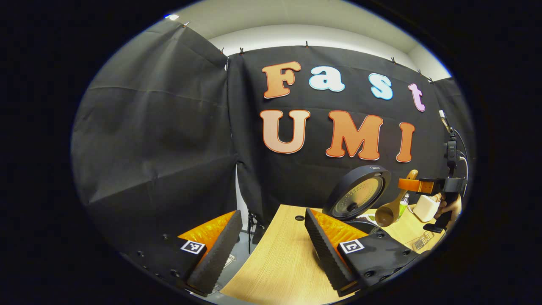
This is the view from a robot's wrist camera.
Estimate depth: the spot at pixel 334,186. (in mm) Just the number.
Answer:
799
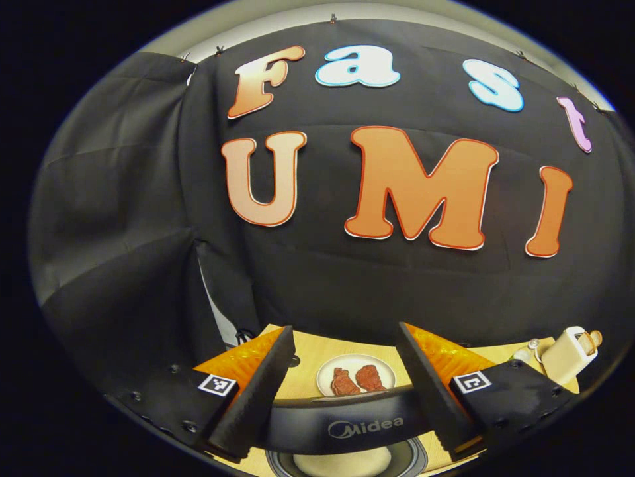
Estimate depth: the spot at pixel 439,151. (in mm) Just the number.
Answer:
398
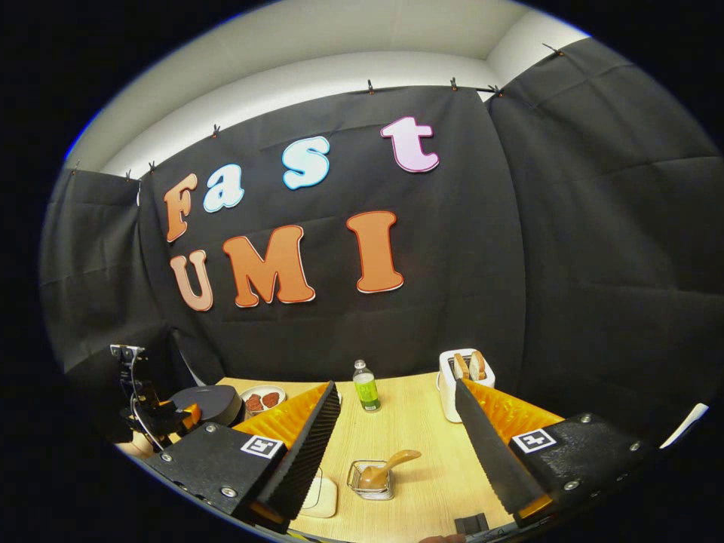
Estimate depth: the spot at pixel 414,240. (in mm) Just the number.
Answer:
814
